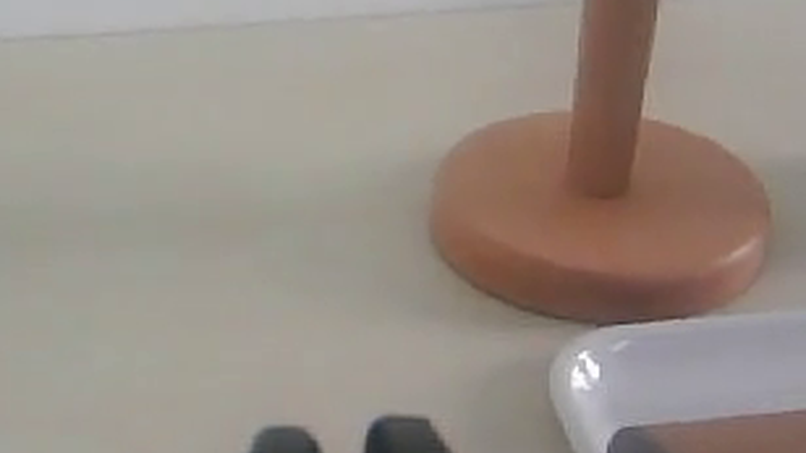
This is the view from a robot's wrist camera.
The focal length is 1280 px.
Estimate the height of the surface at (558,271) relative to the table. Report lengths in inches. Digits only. 0.7
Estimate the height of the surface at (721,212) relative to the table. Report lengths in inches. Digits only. 0.7
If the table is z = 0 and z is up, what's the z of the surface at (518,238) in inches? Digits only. 0.8
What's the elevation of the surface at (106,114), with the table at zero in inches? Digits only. 0.0
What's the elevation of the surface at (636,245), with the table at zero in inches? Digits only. 0.8
